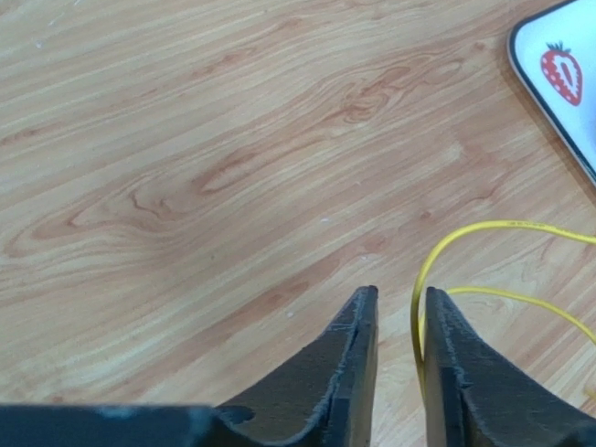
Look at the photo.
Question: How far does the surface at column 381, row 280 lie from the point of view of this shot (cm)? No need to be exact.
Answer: 43cm

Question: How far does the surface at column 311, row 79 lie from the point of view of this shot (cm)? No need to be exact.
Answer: 48cm

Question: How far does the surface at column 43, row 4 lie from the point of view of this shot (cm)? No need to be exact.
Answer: 46cm

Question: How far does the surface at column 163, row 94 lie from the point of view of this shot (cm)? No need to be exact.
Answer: 45cm

